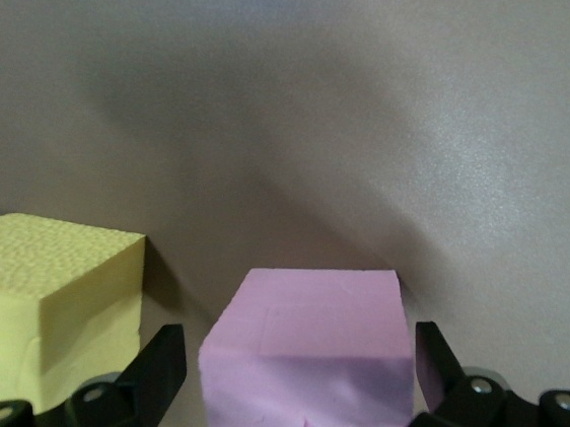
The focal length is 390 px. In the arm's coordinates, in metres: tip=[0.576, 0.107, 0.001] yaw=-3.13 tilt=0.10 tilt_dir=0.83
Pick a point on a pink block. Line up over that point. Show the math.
Pink block: at (309, 351)
Going straight down, the gripper lands at: (302, 320)
Error right in the picture ≈ 0.009 m
Error up in the picture ≈ 0.024 m (measured in the arm's xy plane; from this camera angle, the point appears below the landing spot)
Picture right, in the arm's axes = (cos(yaw), sin(yaw)) = (cos(-3.13), sin(-3.13)) = (-1.000, -0.012)
Picture up, in the arm's axes = (-sin(yaw), cos(yaw)) = (0.012, -1.000)
Move = error right × picture right + error up × picture up = 0.009 × (-1.000, -0.012) + 0.024 × (0.012, -1.000) = (-0.009, -0.024) m
Target = tip + move = (0.576, 0.107) + (-0.009, -0.024) = (0.567, 0.083) m
Length of the move = √((-0.009)² + (-0.024)²) = 0.026 m
Lined up before the move (within 0.02 m)? 0.026 ≥ 0.02, so no
